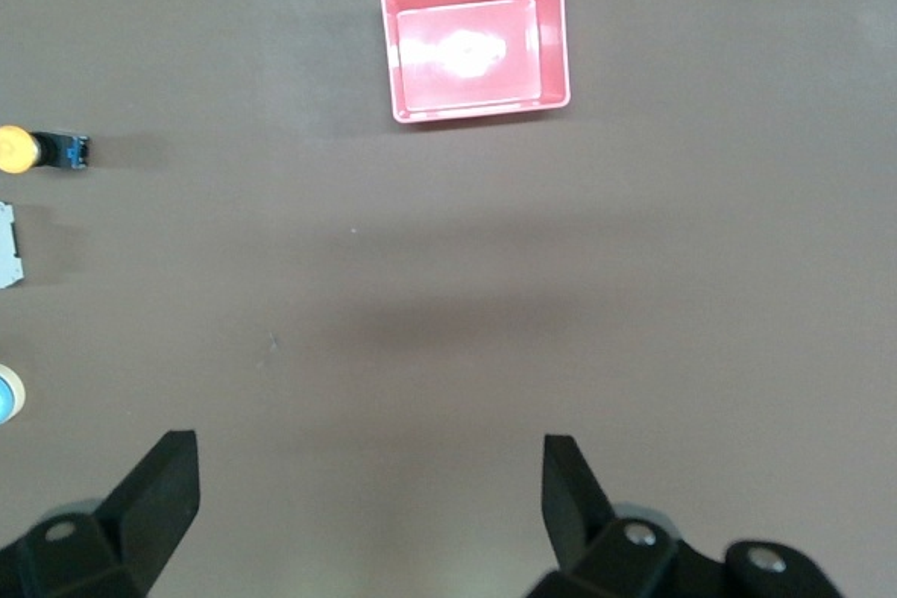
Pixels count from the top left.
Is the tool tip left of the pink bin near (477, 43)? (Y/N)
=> Y
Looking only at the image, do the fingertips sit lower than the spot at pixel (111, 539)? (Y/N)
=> N
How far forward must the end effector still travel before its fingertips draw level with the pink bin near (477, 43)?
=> 39.3 centimetres
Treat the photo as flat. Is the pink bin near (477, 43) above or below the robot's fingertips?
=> above
